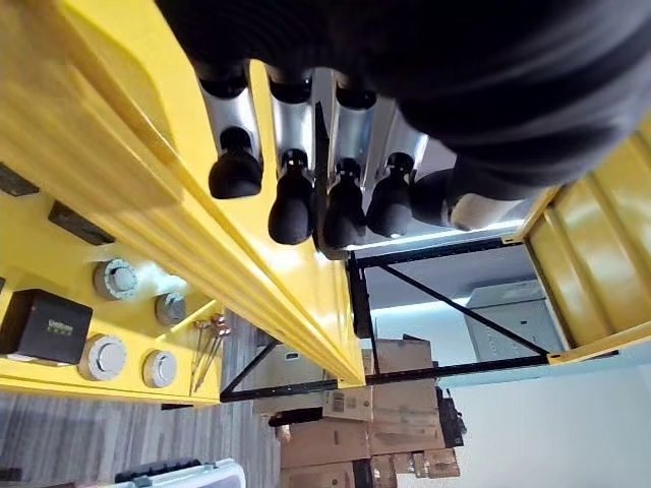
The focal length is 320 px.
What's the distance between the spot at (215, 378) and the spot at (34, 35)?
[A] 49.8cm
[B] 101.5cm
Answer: B
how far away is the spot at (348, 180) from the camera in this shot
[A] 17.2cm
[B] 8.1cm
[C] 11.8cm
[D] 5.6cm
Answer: C
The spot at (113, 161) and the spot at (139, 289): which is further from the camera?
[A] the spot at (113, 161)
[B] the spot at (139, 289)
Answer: B
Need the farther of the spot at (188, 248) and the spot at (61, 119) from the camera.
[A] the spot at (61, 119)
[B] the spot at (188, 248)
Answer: B
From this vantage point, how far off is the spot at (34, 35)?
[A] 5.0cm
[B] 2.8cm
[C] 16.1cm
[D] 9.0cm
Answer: D
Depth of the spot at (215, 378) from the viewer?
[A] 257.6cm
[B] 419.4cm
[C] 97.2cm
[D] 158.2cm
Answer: C
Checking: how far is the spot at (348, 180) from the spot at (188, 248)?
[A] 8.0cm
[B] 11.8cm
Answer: B
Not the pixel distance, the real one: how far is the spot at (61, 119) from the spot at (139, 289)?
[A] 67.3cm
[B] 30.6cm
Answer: A
